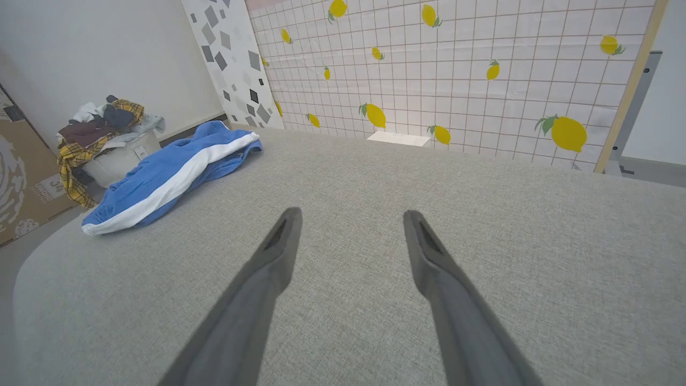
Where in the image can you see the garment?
(166,177)

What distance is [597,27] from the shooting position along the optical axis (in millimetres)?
533

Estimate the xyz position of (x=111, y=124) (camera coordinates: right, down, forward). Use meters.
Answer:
(-1.088, -0.317, 1.210)

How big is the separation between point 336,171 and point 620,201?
297 millimetres

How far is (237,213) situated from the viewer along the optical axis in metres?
0.317

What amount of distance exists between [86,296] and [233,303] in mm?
323

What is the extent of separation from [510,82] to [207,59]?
151.0 cm

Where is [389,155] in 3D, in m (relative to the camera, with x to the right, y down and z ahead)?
(0.070, -0.054, 0.391)

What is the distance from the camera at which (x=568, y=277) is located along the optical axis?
0.181 m

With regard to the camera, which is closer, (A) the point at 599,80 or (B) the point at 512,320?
(B) the point at 512,320

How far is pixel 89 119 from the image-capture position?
117.4 cm

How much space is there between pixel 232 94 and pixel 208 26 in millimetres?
342

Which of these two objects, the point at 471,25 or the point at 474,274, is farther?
the point at 471,25

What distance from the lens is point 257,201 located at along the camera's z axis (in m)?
0.331

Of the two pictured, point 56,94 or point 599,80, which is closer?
point 599,80

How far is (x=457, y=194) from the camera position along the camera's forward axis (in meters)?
0.281

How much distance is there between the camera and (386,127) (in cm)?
100.4

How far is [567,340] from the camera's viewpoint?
150 millimetres
